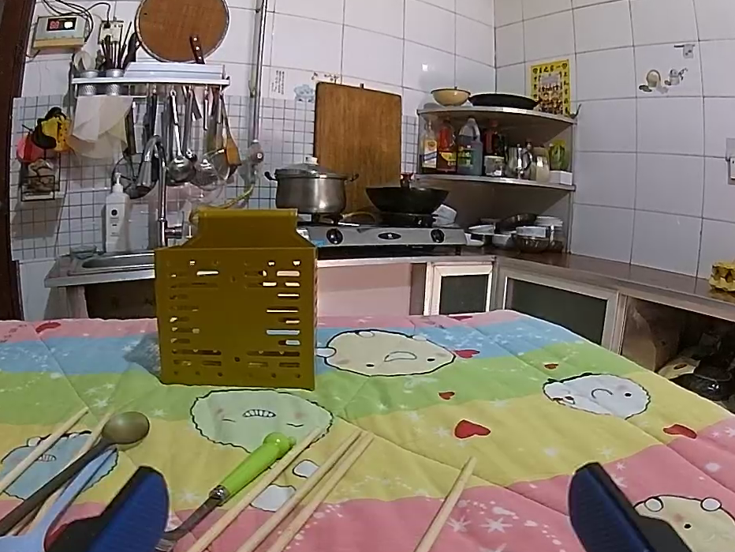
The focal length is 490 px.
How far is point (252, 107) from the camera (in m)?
1.755
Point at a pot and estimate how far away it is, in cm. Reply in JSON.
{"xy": [309, 189], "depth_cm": 155.9}
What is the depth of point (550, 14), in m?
1.968
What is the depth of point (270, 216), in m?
0.490
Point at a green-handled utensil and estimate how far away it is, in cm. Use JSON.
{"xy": [274, 448], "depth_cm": 31.9}
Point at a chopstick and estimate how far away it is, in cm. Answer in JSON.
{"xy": [326, 488], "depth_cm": 28.0}
